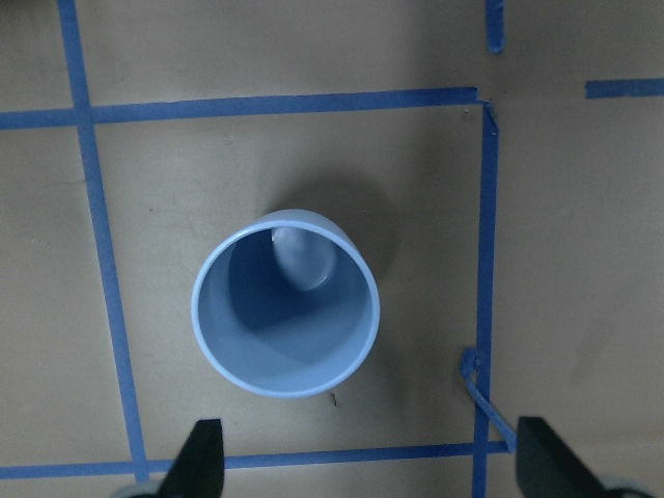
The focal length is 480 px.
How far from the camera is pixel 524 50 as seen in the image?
27.4cm

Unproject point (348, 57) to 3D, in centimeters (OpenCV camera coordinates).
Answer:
(0.7, -10.9, 27.3)

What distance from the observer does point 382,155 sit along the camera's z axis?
0.287m

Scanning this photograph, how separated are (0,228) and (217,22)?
0.595 feet

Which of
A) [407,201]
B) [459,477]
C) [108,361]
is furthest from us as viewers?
[459,477]

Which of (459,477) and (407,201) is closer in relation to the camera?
(407,201)

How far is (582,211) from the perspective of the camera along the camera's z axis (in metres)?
0.298

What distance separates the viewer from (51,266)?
299 mm

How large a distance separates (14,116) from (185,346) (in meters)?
0.170

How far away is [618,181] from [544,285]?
0.256 feet

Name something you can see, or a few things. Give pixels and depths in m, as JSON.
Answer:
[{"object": "paper-covered table", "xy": [581, 260], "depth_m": 0.306}, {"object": "blue cup", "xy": [284, 316], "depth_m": 0.279}]

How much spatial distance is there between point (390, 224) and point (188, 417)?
19.0 centimetres

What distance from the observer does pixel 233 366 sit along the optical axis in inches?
8.45

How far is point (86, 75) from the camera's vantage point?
272 millimetres

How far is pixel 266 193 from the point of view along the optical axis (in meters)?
0.291

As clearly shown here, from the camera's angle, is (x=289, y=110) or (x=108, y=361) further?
(x=108, y=361)

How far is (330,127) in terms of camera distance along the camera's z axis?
282 mm

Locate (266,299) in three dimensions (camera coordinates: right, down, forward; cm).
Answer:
(-4.1, 3.0, 28.3)
